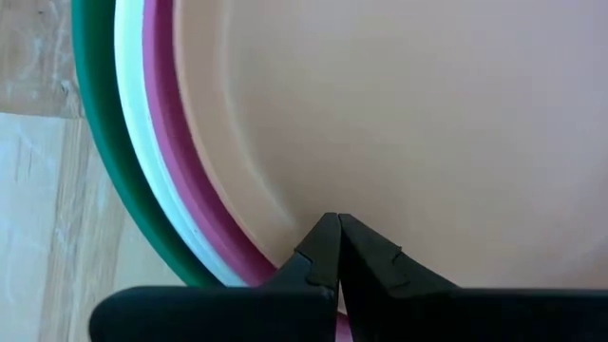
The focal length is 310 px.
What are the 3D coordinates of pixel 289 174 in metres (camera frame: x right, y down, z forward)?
(-0.006, 0.000, 0.113)

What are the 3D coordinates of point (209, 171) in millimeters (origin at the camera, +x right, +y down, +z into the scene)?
(-32, -1, 102)

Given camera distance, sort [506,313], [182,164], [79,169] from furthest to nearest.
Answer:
1. [79,169]
2. [182,164]
3. [506,313]

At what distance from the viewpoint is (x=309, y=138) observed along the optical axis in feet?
0.370

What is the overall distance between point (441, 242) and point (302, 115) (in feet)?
0.231

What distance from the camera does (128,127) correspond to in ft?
0.327

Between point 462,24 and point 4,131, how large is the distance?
7.37 inches

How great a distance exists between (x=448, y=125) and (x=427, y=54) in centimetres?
2.8

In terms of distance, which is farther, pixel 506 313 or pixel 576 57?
pixel 576 57

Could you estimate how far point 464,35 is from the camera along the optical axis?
0.376ft

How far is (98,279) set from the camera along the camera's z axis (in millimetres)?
129

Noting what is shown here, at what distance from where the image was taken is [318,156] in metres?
0.113

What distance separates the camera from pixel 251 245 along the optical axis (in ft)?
0.337

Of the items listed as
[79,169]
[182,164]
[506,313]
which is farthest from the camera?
[79,169]

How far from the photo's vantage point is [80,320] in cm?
12.6

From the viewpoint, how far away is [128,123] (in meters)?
0.099

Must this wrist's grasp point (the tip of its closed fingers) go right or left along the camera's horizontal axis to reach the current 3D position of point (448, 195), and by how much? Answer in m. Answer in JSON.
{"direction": "right", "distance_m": 0.043}

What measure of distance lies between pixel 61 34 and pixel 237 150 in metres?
0.099

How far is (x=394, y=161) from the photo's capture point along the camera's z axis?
0.114 meters

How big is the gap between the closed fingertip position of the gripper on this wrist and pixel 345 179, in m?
0.018

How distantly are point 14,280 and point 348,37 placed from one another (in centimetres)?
16.3

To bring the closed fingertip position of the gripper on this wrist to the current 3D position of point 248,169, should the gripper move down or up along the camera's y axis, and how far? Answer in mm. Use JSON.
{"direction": "up", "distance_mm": 21}

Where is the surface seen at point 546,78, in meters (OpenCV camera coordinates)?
(0.090, -0.036, 0.115)

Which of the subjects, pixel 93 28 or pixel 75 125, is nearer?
pixel 93 28

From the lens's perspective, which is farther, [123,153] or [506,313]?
[123,153]

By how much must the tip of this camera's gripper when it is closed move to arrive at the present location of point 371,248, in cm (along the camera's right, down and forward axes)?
(0.6, -0.1, -3.4)

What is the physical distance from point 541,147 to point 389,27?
0.073 meters
